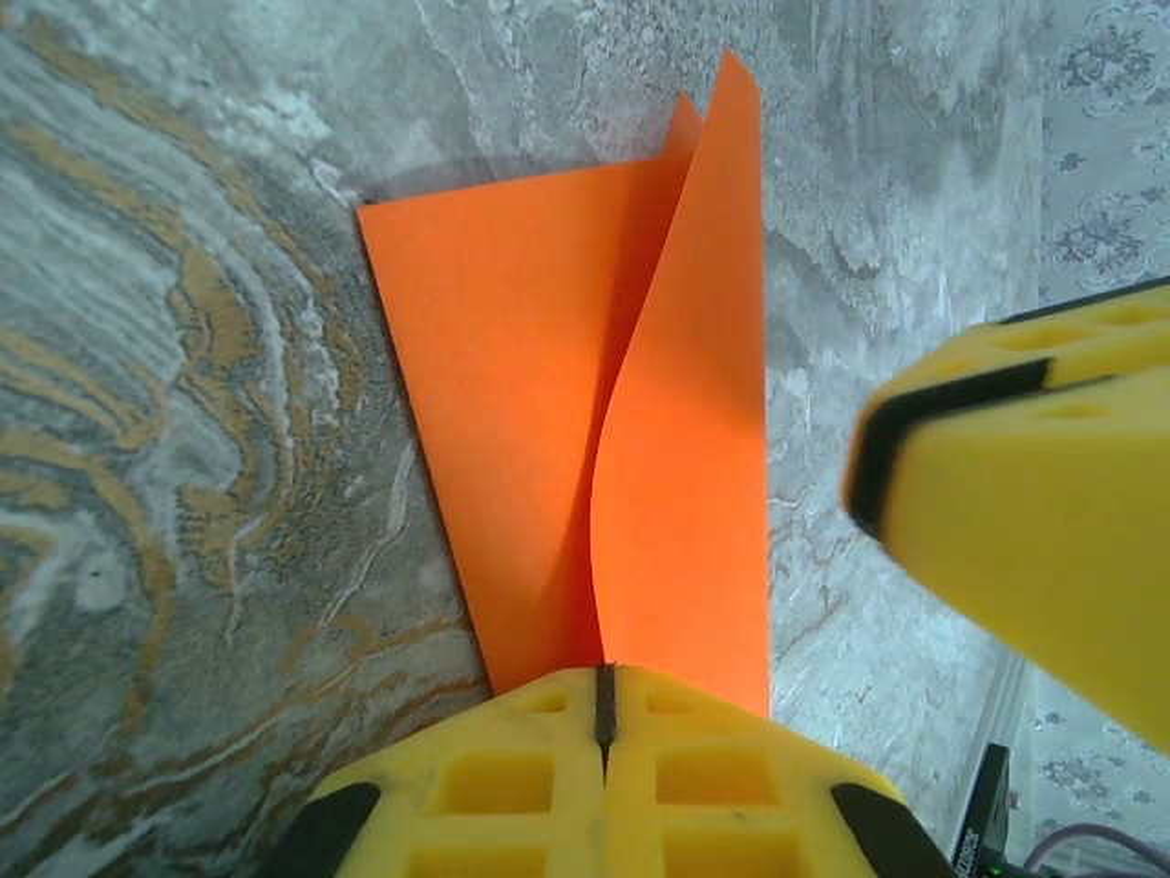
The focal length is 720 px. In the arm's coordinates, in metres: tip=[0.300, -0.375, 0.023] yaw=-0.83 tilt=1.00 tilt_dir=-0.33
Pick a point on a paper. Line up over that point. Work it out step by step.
Paper: pixel (574, 315)
Where the gripper would land: (551, 694)
Gap right in the picture: about -0.001 m
Gap up in the picture: about 0.051 m
Picture right, in the arm's axes = (cos(yaw), sin(yaw)) = (cos(-0.83), sin(-0.83)) = (0.675, -0.738)
Picture up, in the arm's axes = (-sin(yaw), cos(yaw)) = (0.738, 0.675)
Move = gap right * picture right + gap up * picture up = -0.001 * (0.675, -0.738) + 0.051 * (0.738, 0.675) = (0.037, 0.035) m
Goal = tip + move = (0.300, -0.375) + (0.037, 0.035) = (0.337, -0.340) m
Distance to move = sqrt(0.037^2 + 0.035^2) = 0.051 m
Lined up before the move (within 0.02 m)? 0.051 >= 0.02, so no
